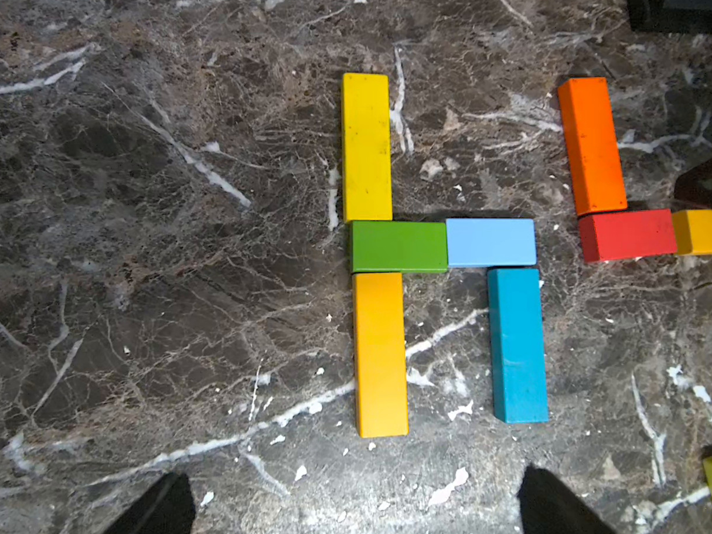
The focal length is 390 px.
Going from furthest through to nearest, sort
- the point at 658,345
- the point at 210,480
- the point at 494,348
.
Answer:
the point at 658,345, the point at 494,348, the point at 210,480

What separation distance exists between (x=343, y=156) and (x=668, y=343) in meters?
0.261

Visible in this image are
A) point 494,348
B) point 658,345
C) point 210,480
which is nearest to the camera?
point 210,480

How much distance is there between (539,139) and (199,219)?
0.787ft

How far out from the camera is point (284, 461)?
0.237 metres

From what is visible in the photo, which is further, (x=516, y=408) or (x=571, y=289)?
(x=571, y=289)

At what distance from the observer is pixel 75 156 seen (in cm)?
23.7

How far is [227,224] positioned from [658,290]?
303mm

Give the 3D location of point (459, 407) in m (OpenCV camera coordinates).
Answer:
(0.066, 0.085, 0.256)

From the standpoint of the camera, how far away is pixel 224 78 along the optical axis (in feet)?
0.838

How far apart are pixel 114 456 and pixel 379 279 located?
0.180m

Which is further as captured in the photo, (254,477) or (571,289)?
(571,289)

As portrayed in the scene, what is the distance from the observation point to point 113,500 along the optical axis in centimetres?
22.1

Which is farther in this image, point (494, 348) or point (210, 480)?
point (494, 348)

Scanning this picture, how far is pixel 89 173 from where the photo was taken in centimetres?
23.7

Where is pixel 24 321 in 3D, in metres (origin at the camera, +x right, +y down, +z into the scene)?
(-0.191, 0.029, 0.224)

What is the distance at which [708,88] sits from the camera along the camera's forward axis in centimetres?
31.2

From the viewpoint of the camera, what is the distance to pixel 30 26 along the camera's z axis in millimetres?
241

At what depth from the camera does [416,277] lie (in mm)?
261

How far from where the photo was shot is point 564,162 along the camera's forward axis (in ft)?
0.938

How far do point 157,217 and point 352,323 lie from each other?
13.5 centimetres

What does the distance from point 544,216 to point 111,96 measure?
0.295m

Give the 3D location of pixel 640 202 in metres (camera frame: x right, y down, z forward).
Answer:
(0.209, -0.044, 0.292)
